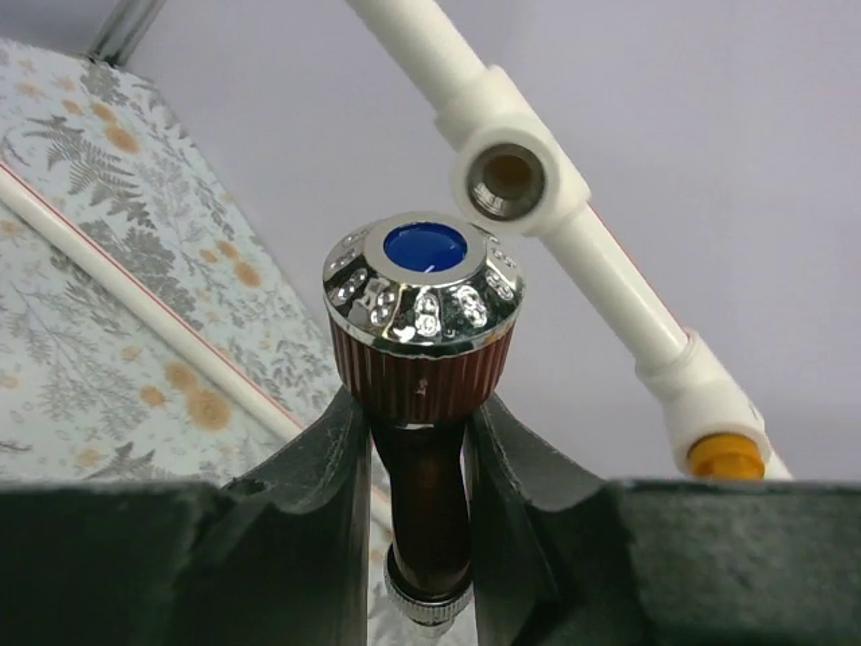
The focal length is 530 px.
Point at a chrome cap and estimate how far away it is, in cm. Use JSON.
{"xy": [417, 283], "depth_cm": 9.6}
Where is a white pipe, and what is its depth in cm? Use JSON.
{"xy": [413, 30], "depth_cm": 18.3}
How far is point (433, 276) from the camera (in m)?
0.098
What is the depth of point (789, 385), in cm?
55.2
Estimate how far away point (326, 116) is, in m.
0.667
